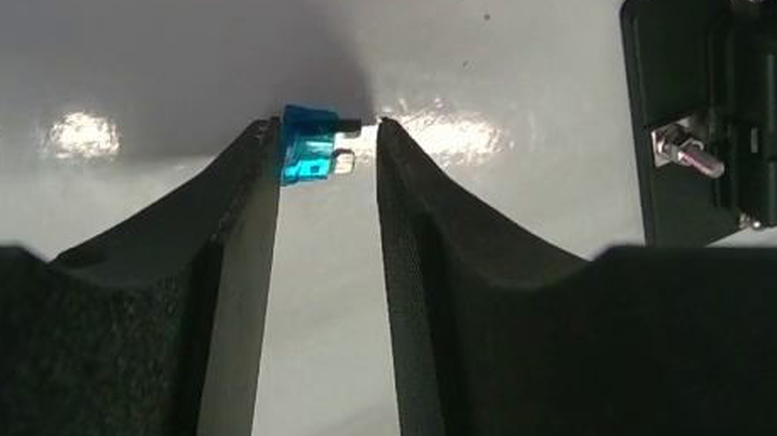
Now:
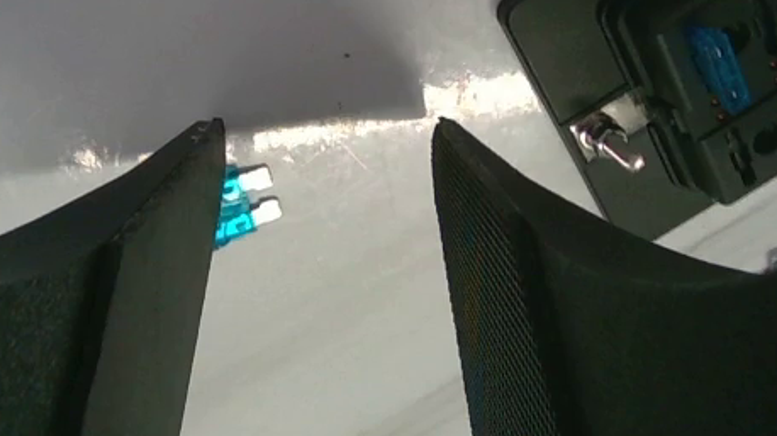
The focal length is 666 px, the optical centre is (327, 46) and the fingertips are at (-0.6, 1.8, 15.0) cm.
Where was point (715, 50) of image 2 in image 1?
out of view
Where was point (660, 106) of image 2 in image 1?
[739, 125]
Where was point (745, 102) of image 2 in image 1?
out of view
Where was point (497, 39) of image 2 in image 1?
[610, 37]
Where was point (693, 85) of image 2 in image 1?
out of view
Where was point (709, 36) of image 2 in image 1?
out of view
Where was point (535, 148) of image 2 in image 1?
[611, 147]
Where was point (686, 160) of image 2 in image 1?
[739, 180]
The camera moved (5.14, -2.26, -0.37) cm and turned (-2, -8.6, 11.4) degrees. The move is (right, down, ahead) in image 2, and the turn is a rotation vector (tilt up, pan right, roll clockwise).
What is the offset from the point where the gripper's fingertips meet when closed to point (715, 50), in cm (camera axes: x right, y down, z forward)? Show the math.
In image 1: out of view, so can't triangulate
Depth ≈ 13.2 cm
Right of the camera = (x − centre x) × depth ÷ focal length = (715 − 327) × 13.2 ÷ 666 = 7.7 cm
Down from the camera = (y − centre y) × depth ÷ focal length = (50 − 46) × 13.2 ÷ 666 = 0.1 cm
Offset = (right, down, depth) − fingertips = (7.7, 0.1, 13.2) − (-0.6, 1.8, 15.0) = (8.3, -1.7, -1.8) cm
Between the fingers? no
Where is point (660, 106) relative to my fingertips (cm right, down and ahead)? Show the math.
In image 1: (739, 125)
Lens distortion: small
Corrected for the turn = (739, 125) rotated by (2, 8.6, -11.4) degrees = (898, 6)
Parallax in x = 898 − 660 = 238 px
Pixels from centre = 898 − 327 = 571 px
Depth = (focal length × move right − pixels from centre × move ahead) ÷ parallax = (666 × 5.14 − 571 × (-0.37)) ÷ 238 = (3423.24 − (-211.27)) ÷ 238 = 3634.51 ÷ 238 = 15.3 cm
Right of the camera = (x − centre x) × depth ÷ focal length = (660 − 327) × 15.3 ÷ 666 = 7.7 cm
Down from the camera = (y − centre y) × depth ÷ focal length = (106 − 46) × 15.3 ÷ 666 = 1.4 cm
Offset = (right, down, depth) − fingertips = (7.7, 1.4, 15.3) − (-0.6, 1.8, 15.0) = (8.3, -0.4, 0.3) cm
Between the fingers? no
